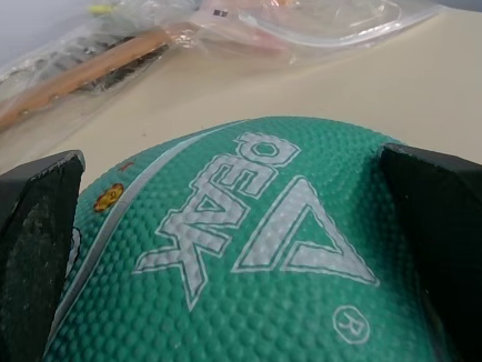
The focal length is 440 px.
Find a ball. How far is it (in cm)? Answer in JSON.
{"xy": [240, 255], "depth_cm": 7.8}
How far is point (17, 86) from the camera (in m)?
0.457
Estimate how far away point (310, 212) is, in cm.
8.7
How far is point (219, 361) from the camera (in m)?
0.066
